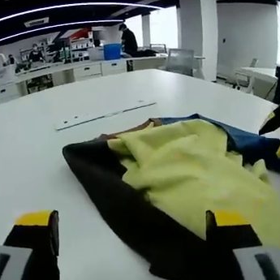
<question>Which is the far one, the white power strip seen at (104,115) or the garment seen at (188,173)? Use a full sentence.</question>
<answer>Of the pair the white power strip seen at (104,115) and the garment seen at (188,173), the one farther out is the white power strip.</answer>
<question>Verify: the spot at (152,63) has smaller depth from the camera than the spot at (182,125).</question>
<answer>No</answer>
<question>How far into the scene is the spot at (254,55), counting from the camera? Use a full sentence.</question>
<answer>Along the camera's viewing axis, the spot at (254,55) is 3243 mm out.</answer>
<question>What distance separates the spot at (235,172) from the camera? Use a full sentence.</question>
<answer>The distance between the lens and the spot at (235,172) is 174 mm.</answer>
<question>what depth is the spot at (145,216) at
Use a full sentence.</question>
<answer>The spot at (145,216) has a depth from the camera of 159 mm.</answer>
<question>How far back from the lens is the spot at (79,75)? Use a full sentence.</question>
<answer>The picture puts the spot at (79,75) at a depth of 2078 mm.</answer>
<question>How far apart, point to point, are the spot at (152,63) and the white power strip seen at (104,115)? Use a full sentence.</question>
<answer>The 3D distance between the spot at (152,63) and the white power strip seen at (104,115) comes to 2781 mm.</answer>
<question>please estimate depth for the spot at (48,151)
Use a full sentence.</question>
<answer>The z-distance from the camera to the spot at (48,151) is 316 mm.</answer>
